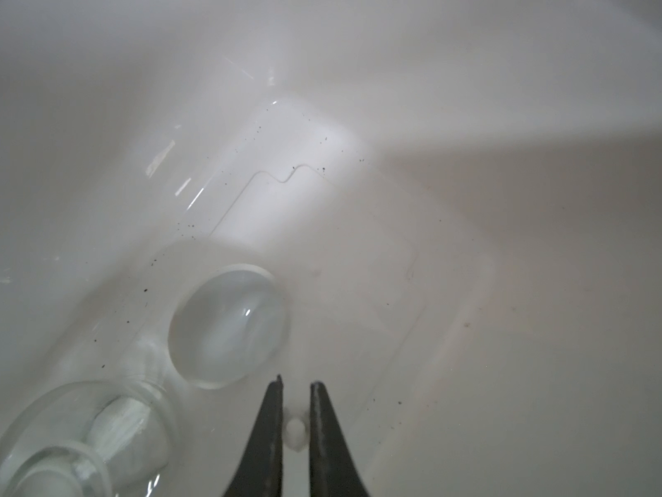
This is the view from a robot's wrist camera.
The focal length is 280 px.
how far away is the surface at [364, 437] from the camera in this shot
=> 17 cm
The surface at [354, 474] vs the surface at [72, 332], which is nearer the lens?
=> the surface at [354, 474]
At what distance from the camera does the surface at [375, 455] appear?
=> 17 cm
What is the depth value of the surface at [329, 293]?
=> 18 cm
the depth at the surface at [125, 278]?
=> 16 cm
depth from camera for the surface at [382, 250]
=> 19 cm
